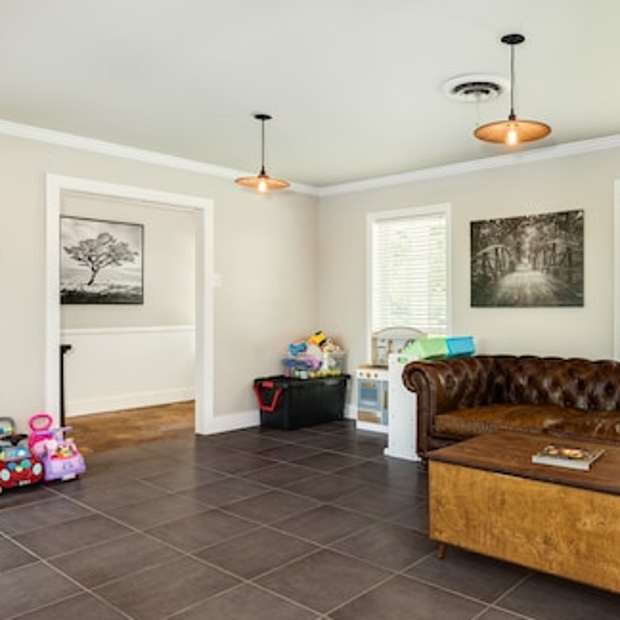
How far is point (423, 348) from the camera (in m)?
5.141
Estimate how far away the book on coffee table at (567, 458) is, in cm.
280.5
